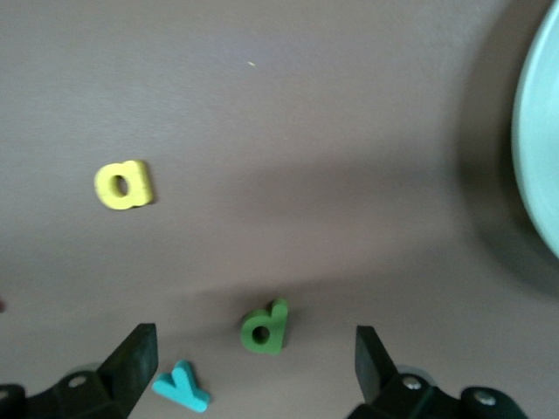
From the viewpoint of this shot, is the green plate at pixel (543,140) under 30 centimetres away?
Yep
Are the camera and the spot at pixel (17,37) separated by more than 11 centimetres?
Yep
I'd like the distance from the camera to the spot at pixel (267,204). (in centimetres) No need to be exact. Tell me briefly.
I'd estimate 18 centimetres.
